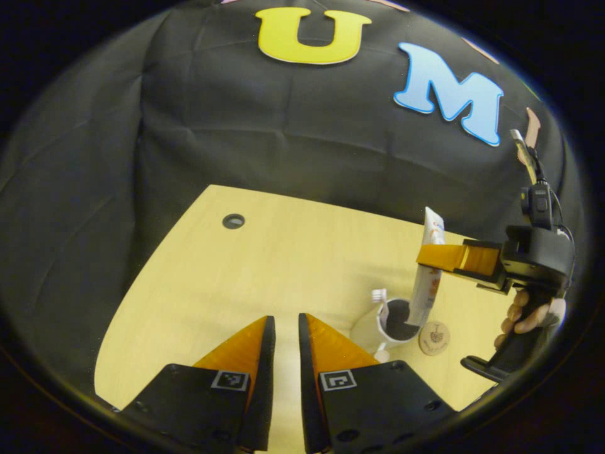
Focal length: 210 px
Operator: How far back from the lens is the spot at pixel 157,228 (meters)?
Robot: ~0.811 m
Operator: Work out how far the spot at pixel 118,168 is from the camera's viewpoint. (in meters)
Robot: ~0.452 m
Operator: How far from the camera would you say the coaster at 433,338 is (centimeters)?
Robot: ~31.1 cm
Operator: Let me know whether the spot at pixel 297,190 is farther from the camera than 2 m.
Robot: no
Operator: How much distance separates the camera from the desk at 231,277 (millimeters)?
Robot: ~377 mm
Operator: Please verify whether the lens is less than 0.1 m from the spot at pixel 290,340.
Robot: no
